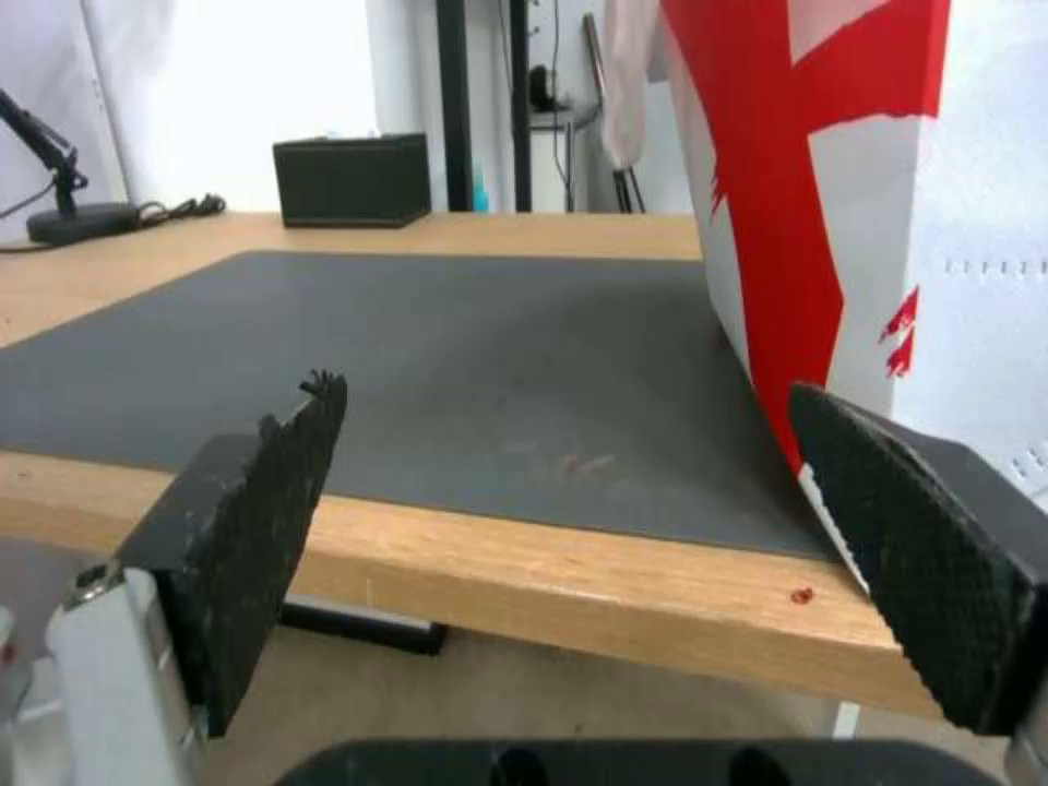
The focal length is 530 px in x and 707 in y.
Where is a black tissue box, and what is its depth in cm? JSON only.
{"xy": [336, 181], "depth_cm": 79.8}
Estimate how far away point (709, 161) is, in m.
0.27
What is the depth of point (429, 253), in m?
0.67
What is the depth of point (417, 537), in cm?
26.3
